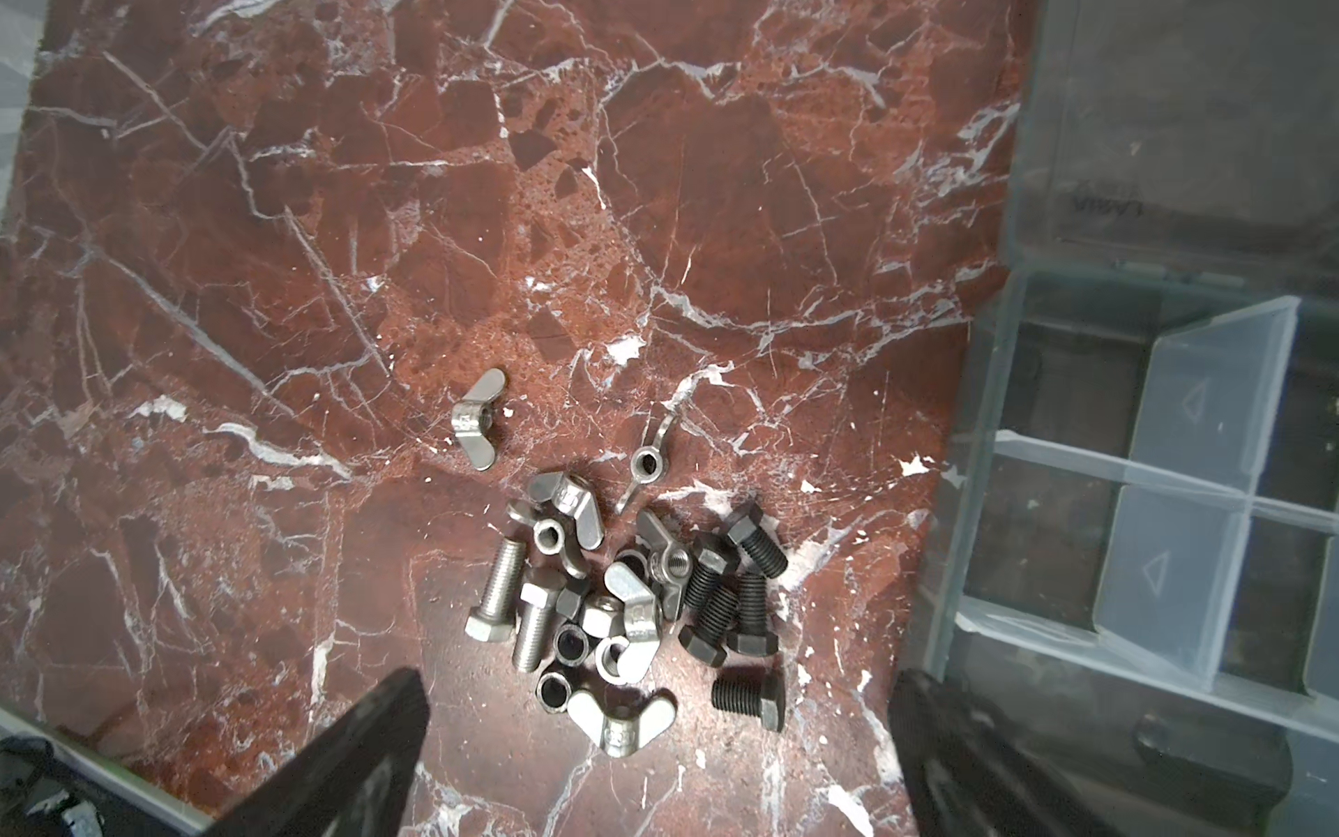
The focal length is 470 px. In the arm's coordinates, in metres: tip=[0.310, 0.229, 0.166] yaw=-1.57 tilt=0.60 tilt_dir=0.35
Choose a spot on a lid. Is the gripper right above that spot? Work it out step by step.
Lid: pixel (1174, 172)
Going straight down, the gripper lands at: (721, 561)
Error right in the image ≈ 0.198 m
Error up in the image ≈ 0.164 m
Image right, in the arm's axes = (cos(yaw), sin(yaw)) = (cos(-1.57), sin(-1.57)) = (0.001, -1.000)
Image up, in the arm's axes = (-sin(yaw), cos(yaw)) = (1.000, 0.001)
Move = error right * image right + error up * image up = 0.198 * (0.001, -1.000) + 0.164 * (1.000, 0.001) = (0.164, -0.198) m
Goal = tip + move = (0.310, 0.229) + (0.164, -0.198) = (0.474, 0.031) m
Distance to move = sqrt(0.164^2 + (-0.198)^2) = 0.257 m
Lined up (within 0.02 m)? 0.257 >= 0.02, so no
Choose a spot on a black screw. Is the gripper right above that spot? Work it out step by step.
Black screw: pixel (755, 699)
Going straight down, the gripper lands at: (721, 561)
Error right in the image ≈ 0.015 m
Error up in the image ≈ -0.062 m
Image right, in the arm's axes = (cos(yaw), sin(yaw)) = (cos(-1.57), sin(-1.57)) = (0.001, -1.000)
Image up, in the arm's axes = (-sin(yaw), cos(yaw)) = (1.000, 0.001)
Move = error right * image right + error up * image up = 0.015 * (0.001, -1.000) + (-0.062) * (1.000, 0.001) = (-0.062, -0.015) m
Goal = tip + move = (0.310, 0.229) + (-0.062, -0.015) = (0.248, 0.214) m
Distance to move = sqrt((-0.062)^2 + (-0.015)^2) = 0.064 m
Lined up (within 0.02 m)? 0.064 >= 0.02, so no
